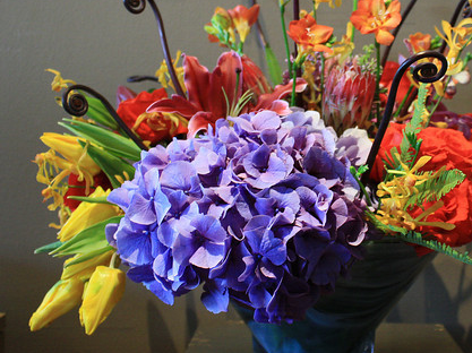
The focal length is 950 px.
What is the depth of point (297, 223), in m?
0.68
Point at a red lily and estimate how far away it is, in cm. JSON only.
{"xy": [223, 91], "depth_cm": 79.8}
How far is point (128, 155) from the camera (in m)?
0.79
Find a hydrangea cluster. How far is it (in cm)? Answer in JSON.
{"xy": [245, 215], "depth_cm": 68.2}
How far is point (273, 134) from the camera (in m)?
0.71
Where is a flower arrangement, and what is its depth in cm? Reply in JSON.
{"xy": [292, 160], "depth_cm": 69.8}
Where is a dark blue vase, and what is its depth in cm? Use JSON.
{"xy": [342, 312], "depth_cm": 78.9}
